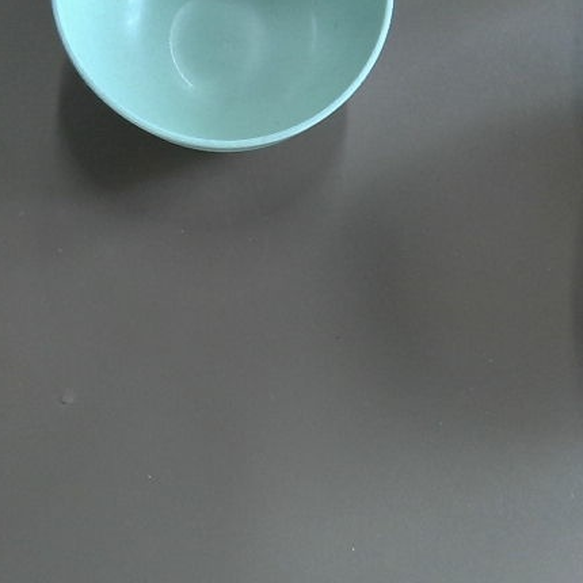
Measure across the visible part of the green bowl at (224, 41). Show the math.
Real size ≈ 12.4 cm
Edges: (63, 42), (384, 42)
Apparent size = 384 - 63 = 321 px
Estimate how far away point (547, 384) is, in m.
0.292
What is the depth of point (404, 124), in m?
0.302
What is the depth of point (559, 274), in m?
0.298
